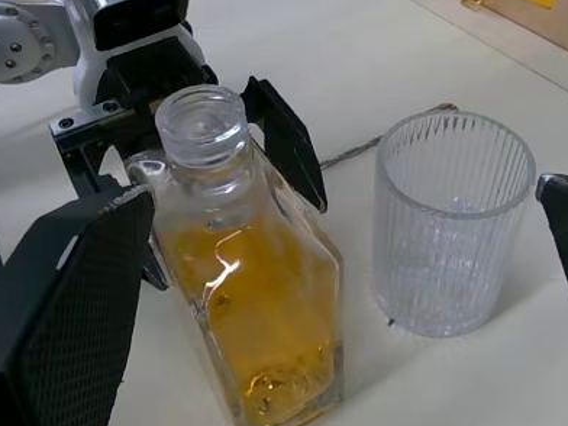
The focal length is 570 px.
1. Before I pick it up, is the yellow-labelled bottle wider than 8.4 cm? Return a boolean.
false
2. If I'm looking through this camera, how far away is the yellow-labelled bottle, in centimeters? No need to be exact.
It's about 19 cm away.
